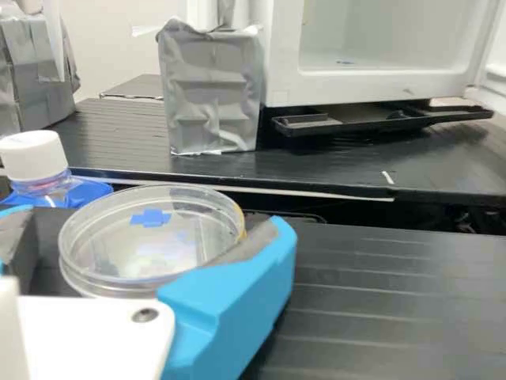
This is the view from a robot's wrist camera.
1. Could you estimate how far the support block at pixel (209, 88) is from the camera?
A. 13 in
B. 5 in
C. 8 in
A
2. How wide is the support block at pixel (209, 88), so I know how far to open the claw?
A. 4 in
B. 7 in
A
